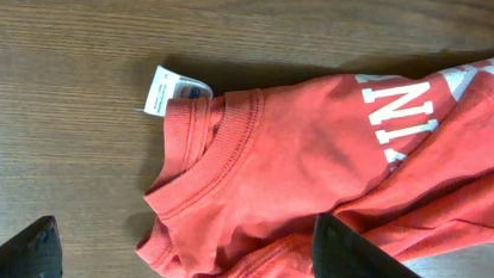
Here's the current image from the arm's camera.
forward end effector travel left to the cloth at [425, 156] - 0.13 m.
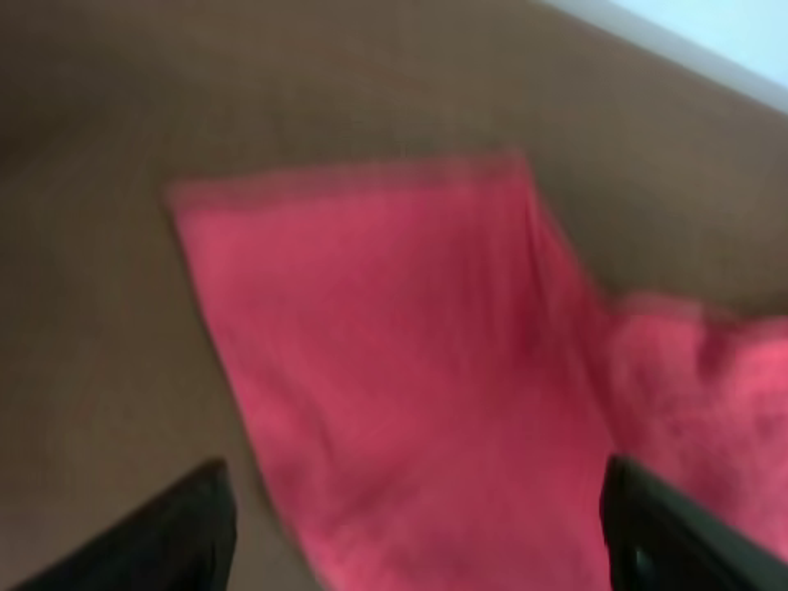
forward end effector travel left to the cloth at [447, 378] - 0.15 m.
